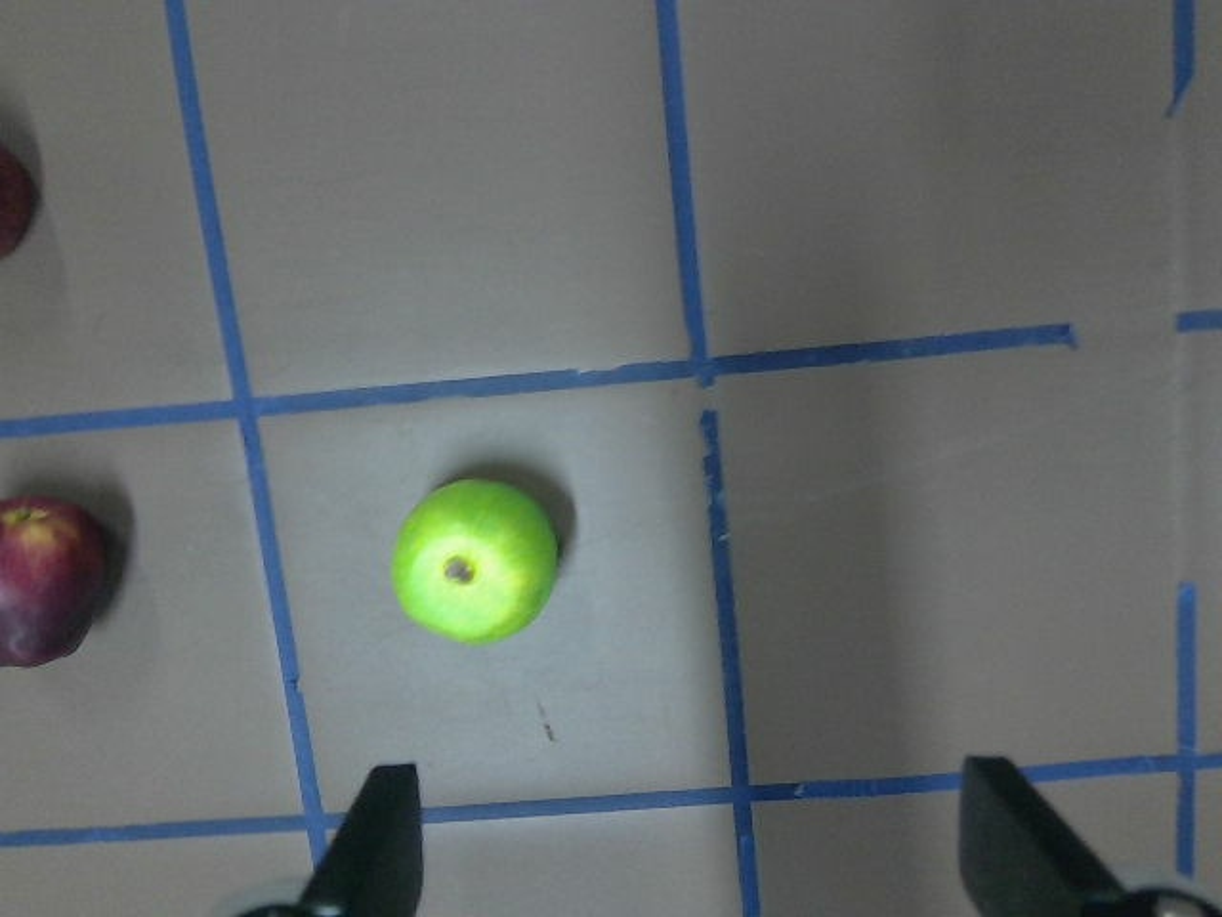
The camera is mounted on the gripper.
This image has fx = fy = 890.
### The apple @ (472, 564) width (meters)? Roughly is fine.
0.08

### How far is the apple @ (472, 564) from where the picture was taken (meters)? Roughly is fine.
0.40

